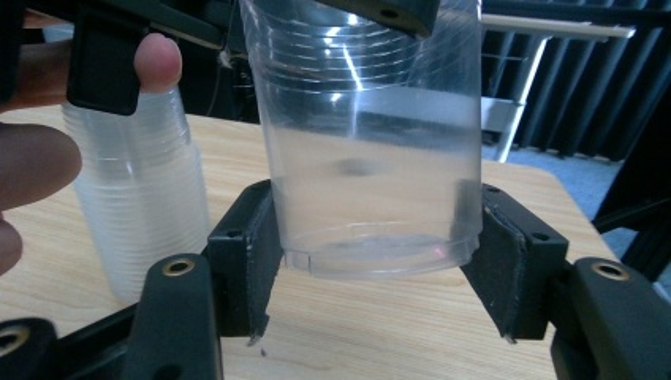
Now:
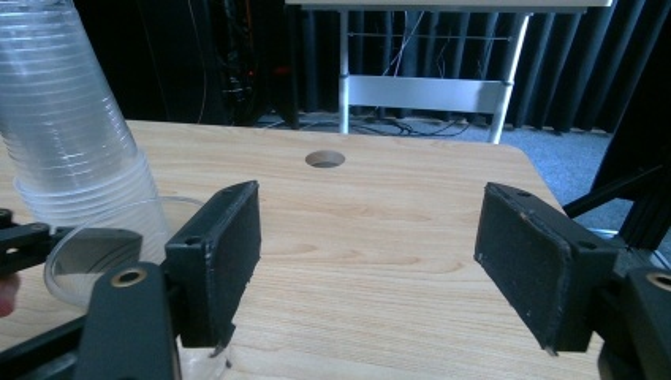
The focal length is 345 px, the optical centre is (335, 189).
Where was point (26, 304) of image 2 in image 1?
[59, 298]
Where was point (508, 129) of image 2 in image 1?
[514, 148]
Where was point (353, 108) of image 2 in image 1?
[361, 114]
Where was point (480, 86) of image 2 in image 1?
[491, 104]
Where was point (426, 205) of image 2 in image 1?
hidden
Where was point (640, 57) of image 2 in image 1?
[648, 89]
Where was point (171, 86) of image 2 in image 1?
[184, 77]
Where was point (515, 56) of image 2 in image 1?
[528, 77]
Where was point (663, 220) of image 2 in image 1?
[666, 253]
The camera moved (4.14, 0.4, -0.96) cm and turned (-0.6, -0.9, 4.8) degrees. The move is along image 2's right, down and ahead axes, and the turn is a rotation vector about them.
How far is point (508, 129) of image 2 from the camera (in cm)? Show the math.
Match in image 1: (514, 148)
Lens distortion: small
With the camera's turn undone = (514, 148) rotated by (0.6, 0.9, -4.8) degrees = (517, 129)
Shift in x = 517 − 508 = 9 px, too small to triangulate
Depth ≈ 208.5 cm
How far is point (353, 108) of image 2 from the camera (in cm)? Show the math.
Match in image 1: (361, 114)
Lens distortion: small
With the camera's turn undone = (361, 114) rotated by (0.6, 0.9, -4.8) degrees = (360, 108)
Shift in x = 360 − 353 = 7 px, too small to triangulate
Depth ≈ 219.5 cm
